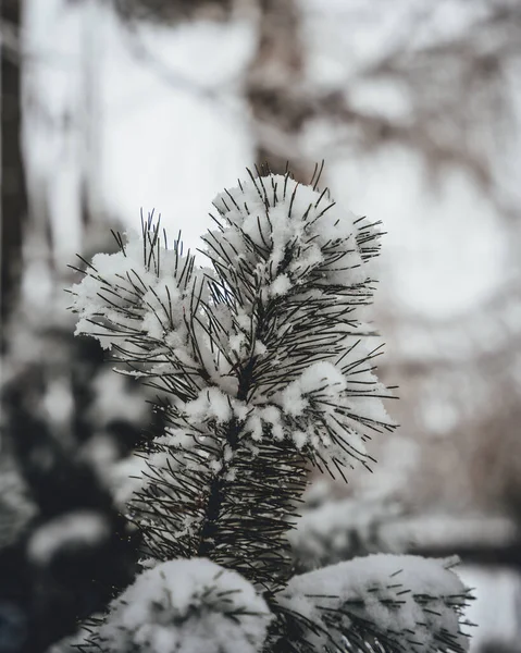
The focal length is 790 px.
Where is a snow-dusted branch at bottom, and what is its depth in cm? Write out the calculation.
Position in the image: (376, 605)
Edge pixels: (278, 607), (466, 603)
Apparent size = sqrt((466 - 278)^2 + (607 - 603)^2) = 188 px
Actual size: about 9.5 cm
Distance from the camera = focal length * actual size / apparent size = 790 * 9.5 / 188 = 39.9 cm
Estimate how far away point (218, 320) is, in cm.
40.4
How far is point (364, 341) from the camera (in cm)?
42.8
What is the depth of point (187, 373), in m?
0.396
